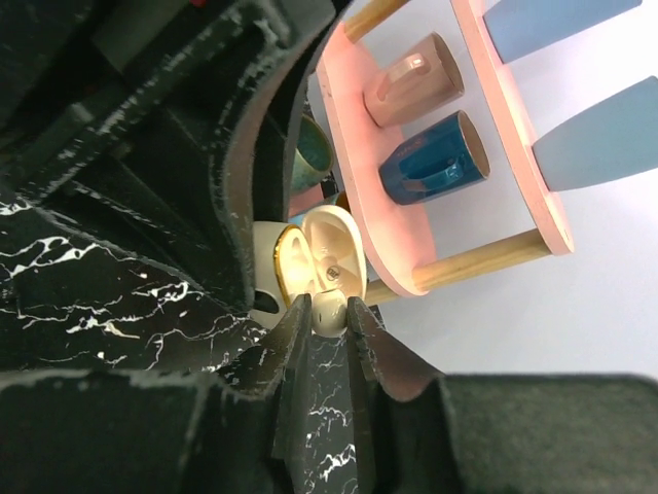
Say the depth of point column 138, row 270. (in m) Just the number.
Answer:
0.42
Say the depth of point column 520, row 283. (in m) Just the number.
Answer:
0.63
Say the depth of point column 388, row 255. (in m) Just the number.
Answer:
0.45
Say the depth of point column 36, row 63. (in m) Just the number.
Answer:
0.08
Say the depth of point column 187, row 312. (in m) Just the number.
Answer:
0.45
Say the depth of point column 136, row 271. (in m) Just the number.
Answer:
0.42
